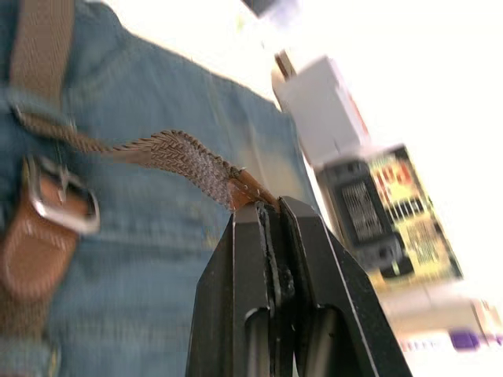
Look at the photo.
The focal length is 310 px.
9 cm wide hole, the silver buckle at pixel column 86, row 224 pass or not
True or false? true
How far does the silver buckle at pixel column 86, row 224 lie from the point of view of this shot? Depth: 173 mm.
